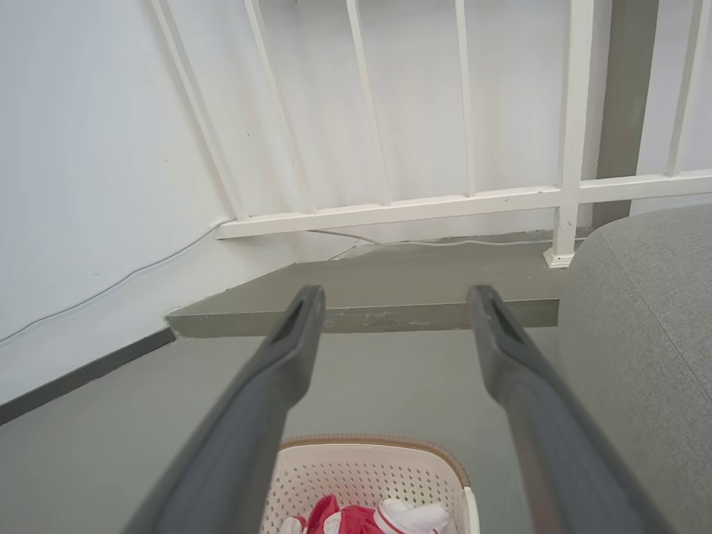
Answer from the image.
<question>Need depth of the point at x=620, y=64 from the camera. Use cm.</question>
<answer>75.3</answer>
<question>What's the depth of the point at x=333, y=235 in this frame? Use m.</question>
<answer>1.137</answer>
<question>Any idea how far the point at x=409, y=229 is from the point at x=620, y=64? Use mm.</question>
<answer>642</answer>
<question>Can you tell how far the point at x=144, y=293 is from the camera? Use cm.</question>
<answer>94.4</answer>
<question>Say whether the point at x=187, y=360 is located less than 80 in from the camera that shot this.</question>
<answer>yes</answer>
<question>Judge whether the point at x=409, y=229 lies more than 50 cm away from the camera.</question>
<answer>yes</answer>
